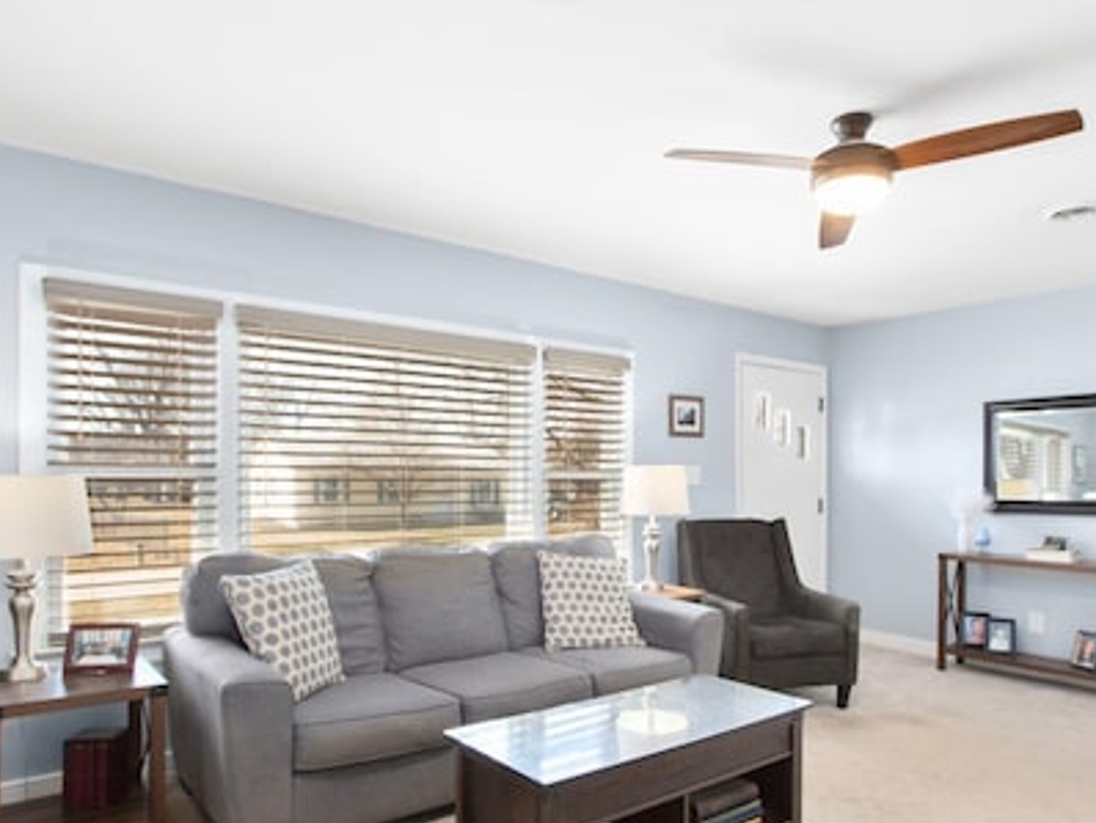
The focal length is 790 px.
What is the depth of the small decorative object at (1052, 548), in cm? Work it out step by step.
Endpoints: (1025, 552), (1080, 555)
Real size ≈ 32.8 cm
Size in the image = √((1080 − 1025)² + (555 − 552)²) = 55 px
Depth = focal length × real size / size in the image = 790 × 32.8 / 55 = 471.1 cm
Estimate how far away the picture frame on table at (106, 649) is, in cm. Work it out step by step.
Endpoints: (64, 648), (139, 648)
Real size ≈ 24.9 cm
Size in the image = 139 − 64 = 75 px
Depth = focal length × real size / size in the image = 790 × 24.9 / 75 = 262.3 cm
